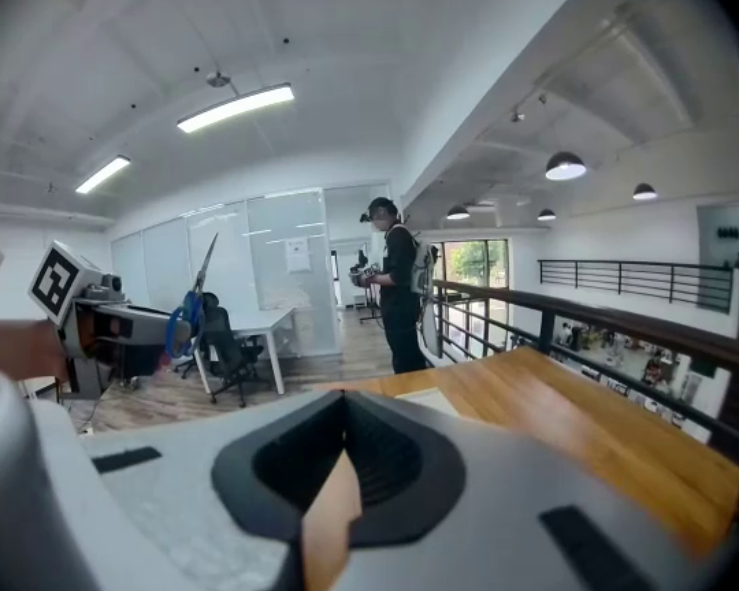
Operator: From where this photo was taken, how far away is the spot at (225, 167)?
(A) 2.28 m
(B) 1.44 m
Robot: A
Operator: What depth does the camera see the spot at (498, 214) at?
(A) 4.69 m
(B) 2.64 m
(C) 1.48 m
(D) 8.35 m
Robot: A
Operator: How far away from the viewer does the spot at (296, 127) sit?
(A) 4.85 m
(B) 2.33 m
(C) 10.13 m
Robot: B
